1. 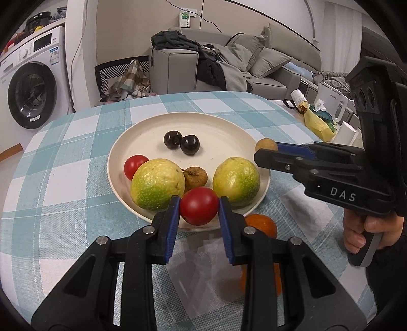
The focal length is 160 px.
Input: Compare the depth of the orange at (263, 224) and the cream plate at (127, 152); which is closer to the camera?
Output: orange
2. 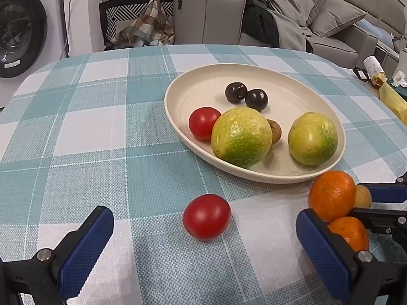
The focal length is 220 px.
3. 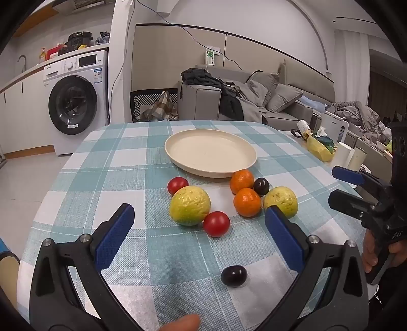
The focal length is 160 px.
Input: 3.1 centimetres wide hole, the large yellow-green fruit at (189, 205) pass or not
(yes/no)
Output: No.
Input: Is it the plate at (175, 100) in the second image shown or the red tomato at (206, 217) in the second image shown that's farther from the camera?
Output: plate
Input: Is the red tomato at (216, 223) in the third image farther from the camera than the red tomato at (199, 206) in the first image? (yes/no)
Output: Yes.
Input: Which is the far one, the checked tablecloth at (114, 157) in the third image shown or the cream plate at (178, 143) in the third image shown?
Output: cream plate
